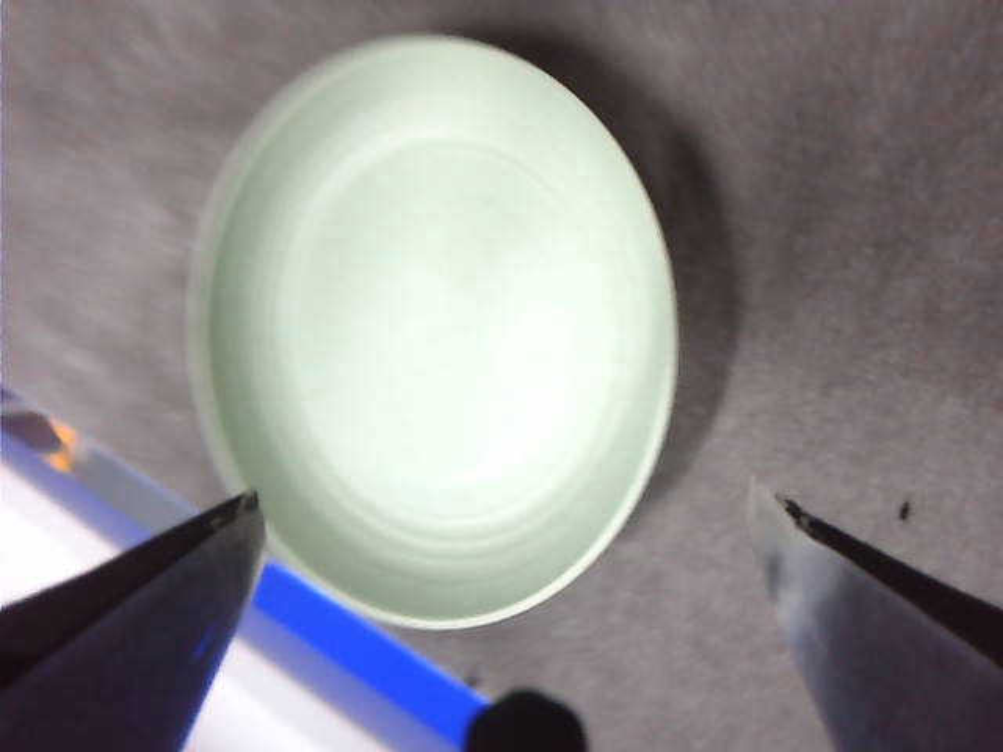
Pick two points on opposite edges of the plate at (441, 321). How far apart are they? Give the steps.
Actual span ≈ 20.3 cm
Edge pixels: (432, 36), (432, 629)
Span in the image = 629 - 36 = 593 px
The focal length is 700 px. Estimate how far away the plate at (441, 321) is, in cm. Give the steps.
Distance from the camera = focal length × actual span / span in the image = 700 × 20.3 / 593 = 24.0 cm
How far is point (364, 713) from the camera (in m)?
0.306
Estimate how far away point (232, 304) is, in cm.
29.1
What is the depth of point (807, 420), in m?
0.209
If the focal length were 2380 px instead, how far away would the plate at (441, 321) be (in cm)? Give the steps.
Distance from the camera = focal length × actual span / span in the image = 2380 × 20.3 / 593 = 81.5 cm
